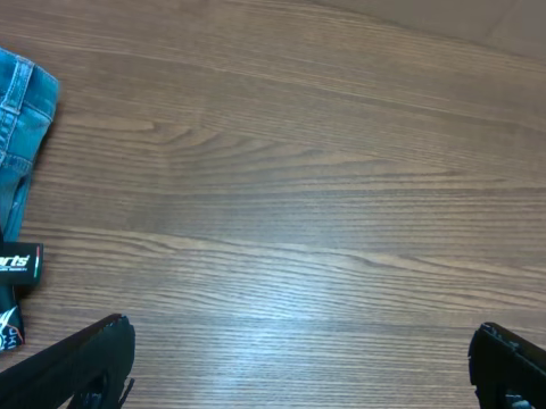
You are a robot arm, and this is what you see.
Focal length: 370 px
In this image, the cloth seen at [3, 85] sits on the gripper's left.
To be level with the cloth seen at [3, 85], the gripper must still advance 23.5 cm.
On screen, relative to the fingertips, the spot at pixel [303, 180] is higher.
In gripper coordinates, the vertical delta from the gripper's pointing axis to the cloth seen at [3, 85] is 3.0 cm up.
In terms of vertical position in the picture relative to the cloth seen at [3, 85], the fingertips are further down.
